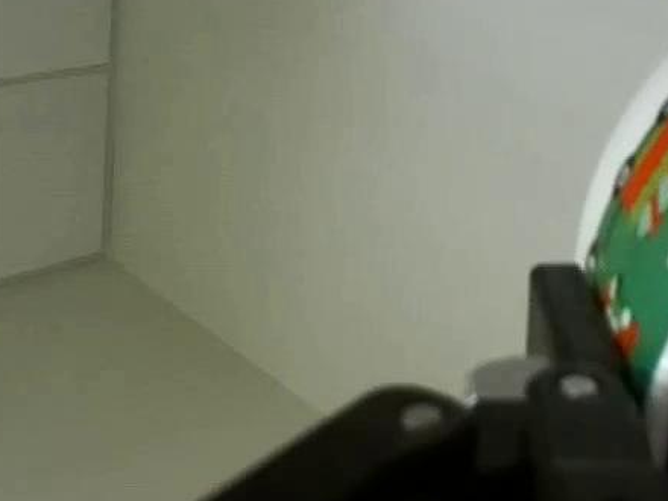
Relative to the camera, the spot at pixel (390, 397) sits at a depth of 12.2 cm.
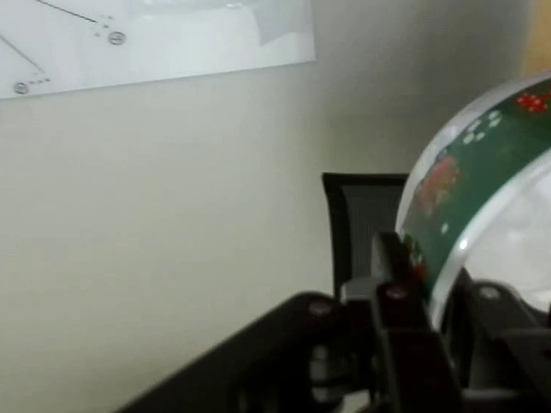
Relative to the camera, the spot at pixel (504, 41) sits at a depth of 130.3 cm.
